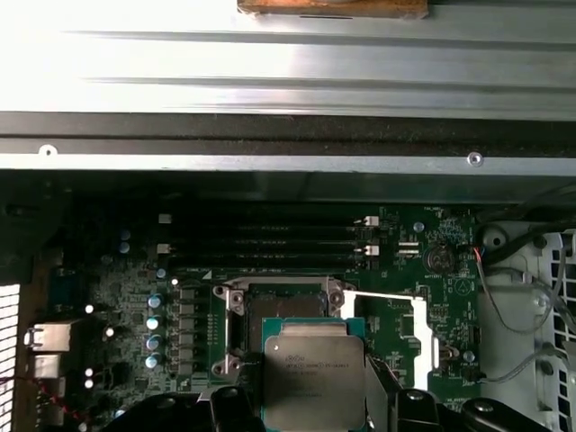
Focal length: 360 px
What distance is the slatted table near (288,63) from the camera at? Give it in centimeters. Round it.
Around 29 centimeters
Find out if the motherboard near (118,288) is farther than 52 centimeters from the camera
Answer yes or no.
No
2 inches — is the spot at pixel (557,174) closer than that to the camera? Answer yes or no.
No
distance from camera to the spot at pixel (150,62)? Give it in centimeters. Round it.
Around 29 centimeters
